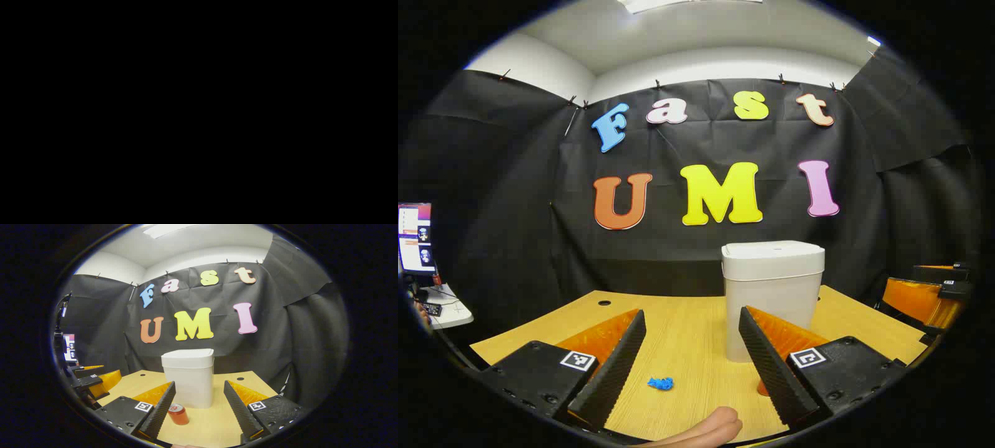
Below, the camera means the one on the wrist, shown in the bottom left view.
Prompt: Compute the depth of the point at x=123, y=374 in camera coordinates.
Response: ~89.5 centimeters

Prompt: Distance between the point at x=243, y=277 and the point at x=265, y=290 please
Response: ~27.2 centimeters

Prompt: How much distance separates the camera from the point at x=243, y=277?
Response: ~73.7 centimeters

Prompt: If I drew a straight line from the point at x=190, y=325 to the point at x=123, y=374, how long would it be?
Response: ~109.5 centimeters

Prompt: Distance of the point at x=140, y=369 from camera < 200 centimeters? Return a boolean.
Response: true

Prompt: Camera distance of the point at x=263, y=347?
Response: ~71.8 centimeters

Prompt: What distance is the point at x=190, y=325 from the camera at?
Response: ~88.2 centimeters

